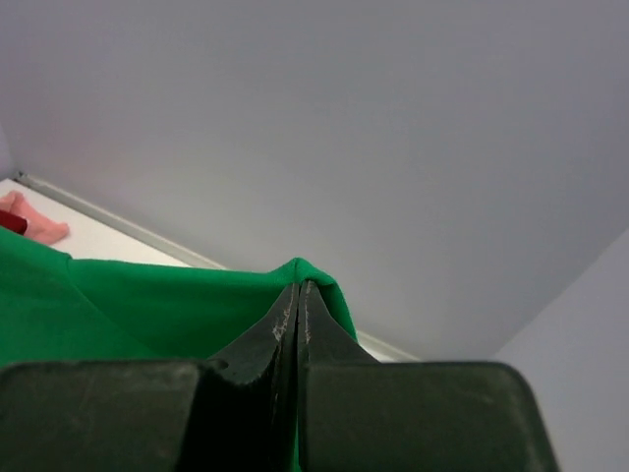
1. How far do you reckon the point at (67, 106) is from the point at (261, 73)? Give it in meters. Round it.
About 0.46m apart.
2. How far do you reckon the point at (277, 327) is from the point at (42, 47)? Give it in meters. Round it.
About 0.88m apart.
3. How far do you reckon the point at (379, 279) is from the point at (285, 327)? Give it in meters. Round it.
About 0.67m apart.
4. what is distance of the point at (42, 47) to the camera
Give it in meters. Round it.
I'd estimate 0.72m.
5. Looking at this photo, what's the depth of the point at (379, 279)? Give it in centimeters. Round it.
It's roughly 76cm from the lens.
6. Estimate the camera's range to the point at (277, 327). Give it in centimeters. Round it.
About 10cm.
